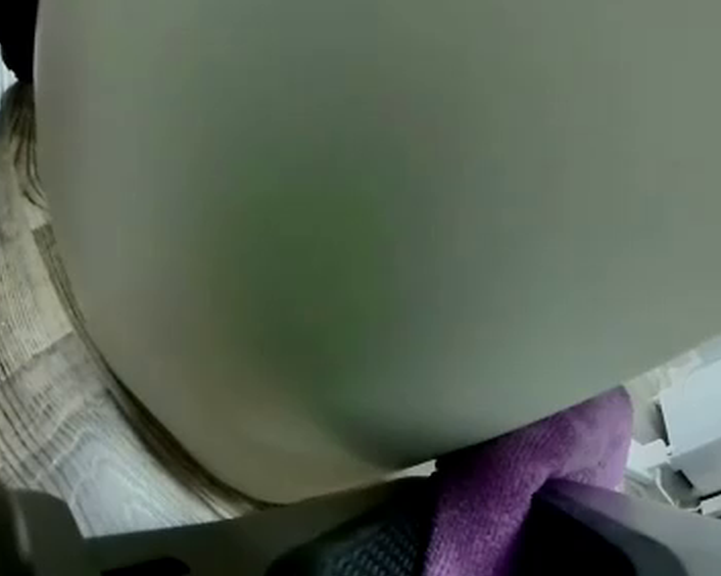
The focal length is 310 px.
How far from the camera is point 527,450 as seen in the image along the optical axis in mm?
74

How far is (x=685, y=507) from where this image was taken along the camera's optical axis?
0.381 meters

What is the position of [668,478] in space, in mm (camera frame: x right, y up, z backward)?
(766, -510, -433)

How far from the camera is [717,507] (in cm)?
34.6

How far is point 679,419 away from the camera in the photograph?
52.4cm

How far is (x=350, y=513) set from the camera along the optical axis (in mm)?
71

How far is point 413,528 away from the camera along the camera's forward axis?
77 millimetres

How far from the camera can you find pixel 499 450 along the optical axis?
0.255ft

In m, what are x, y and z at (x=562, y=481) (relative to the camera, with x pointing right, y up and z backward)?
(0.059, -0.061, -0.070)

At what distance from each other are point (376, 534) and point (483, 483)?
0.107ft

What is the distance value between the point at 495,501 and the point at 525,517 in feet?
0.043

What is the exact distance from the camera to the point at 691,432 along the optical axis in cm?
45.8

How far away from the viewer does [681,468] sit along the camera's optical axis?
0.455 m

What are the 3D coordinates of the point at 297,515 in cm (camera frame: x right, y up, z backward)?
(-2.0, -5.7, -7.1)
